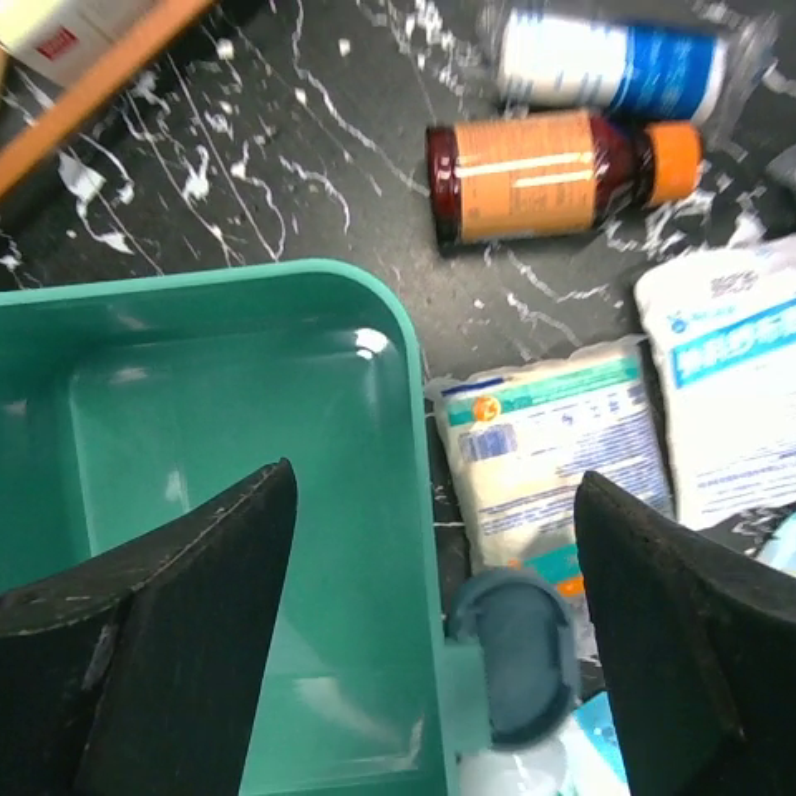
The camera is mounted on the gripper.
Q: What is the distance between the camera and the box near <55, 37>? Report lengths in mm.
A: 217
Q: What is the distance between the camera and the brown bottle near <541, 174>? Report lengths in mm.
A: 226
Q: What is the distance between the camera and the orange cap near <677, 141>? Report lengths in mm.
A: 234
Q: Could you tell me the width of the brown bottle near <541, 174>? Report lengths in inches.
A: 1.6
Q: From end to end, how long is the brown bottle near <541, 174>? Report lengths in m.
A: 0.099
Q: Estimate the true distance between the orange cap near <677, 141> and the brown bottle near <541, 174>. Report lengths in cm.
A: 5.4
